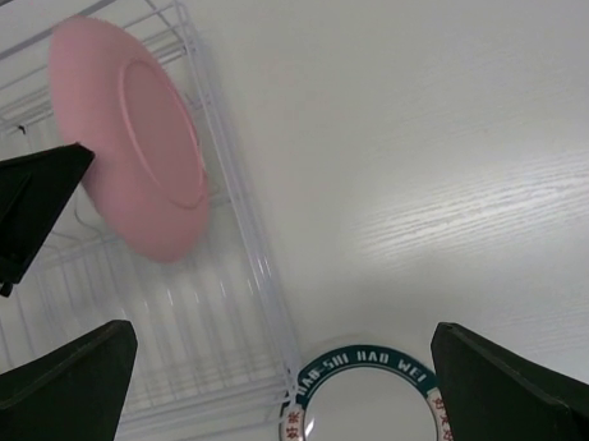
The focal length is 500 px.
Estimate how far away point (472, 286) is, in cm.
47.8
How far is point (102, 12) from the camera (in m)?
0.573
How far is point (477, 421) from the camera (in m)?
0.115
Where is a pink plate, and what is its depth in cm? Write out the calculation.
Location: (118, 105)
Endpoints: (75, 17), (184, 254)
Size in the image = sqrt((184 - 75)^2 + (254 - 17)^2) = 261 px
True size ≈ 18.6 cm
Depth = focal length * true size / size in the image = 500 * 18.6 / 261 = 35.6 cm
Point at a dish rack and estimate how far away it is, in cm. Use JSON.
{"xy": [217, 358], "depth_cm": 54.6}
